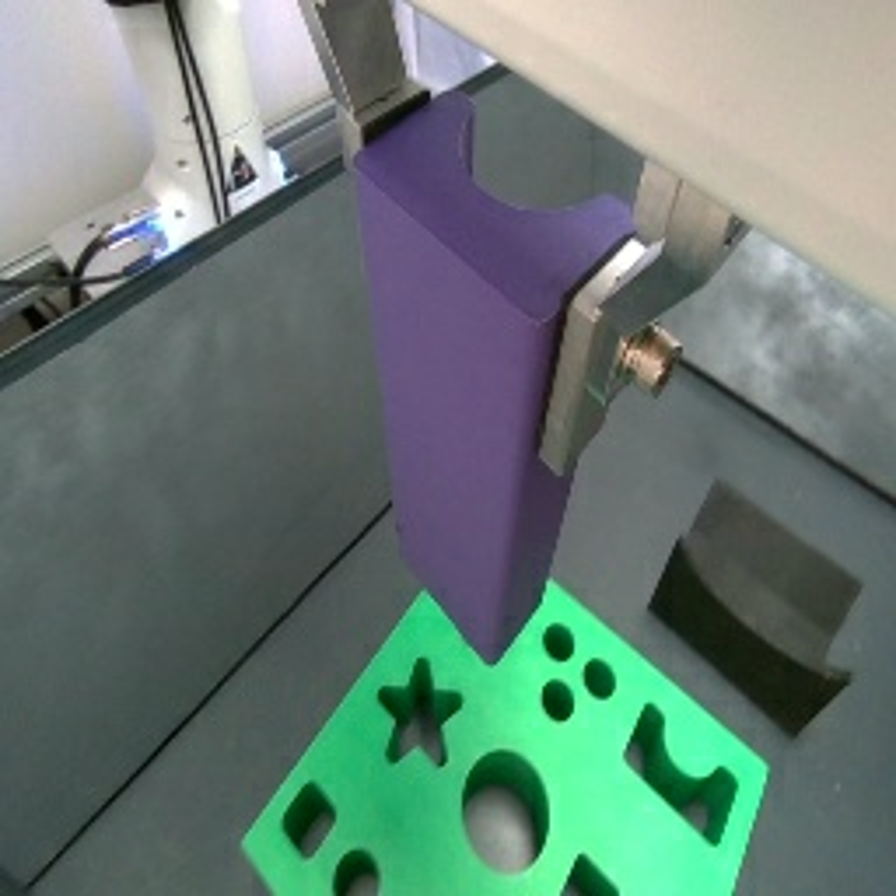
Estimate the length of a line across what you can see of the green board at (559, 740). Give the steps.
Actual size ~ 26.7 cm
Opposite edges: (316, 740), (736, 740)
Size in pixels = 736 - 316 = 420 px
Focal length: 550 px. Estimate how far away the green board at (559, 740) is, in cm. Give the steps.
Distance = focal length * actual size / size in pixels = 550 * 26.7 / 420 = 35.0 cm
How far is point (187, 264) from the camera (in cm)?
41.8
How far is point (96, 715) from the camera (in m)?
0.365
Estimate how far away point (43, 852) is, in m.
0.349
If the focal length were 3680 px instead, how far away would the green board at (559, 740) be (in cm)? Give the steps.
Distance = focal length * actual size / size in pixels = 3680 * 26.7 / 420 = 233.9 cm
